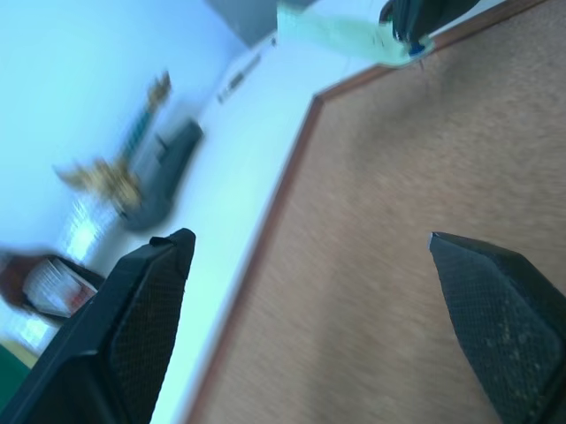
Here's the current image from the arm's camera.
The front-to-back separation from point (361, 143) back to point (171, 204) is 25 centimetres.
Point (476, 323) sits 8 centimetres from the camera.
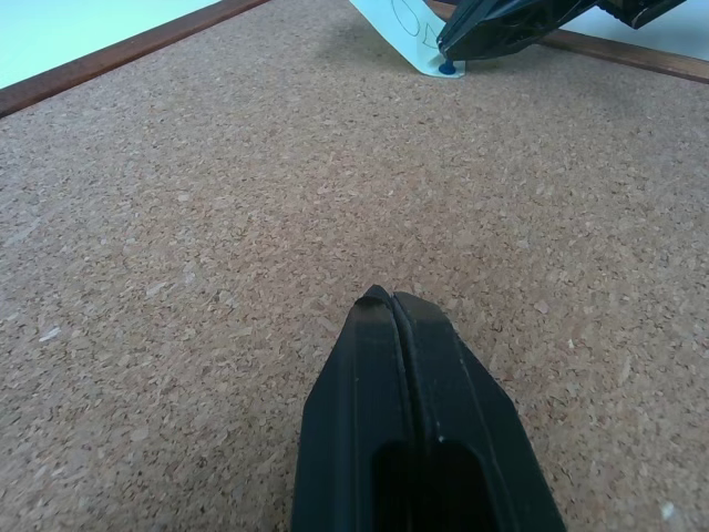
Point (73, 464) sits 8 centimetres from the camera.
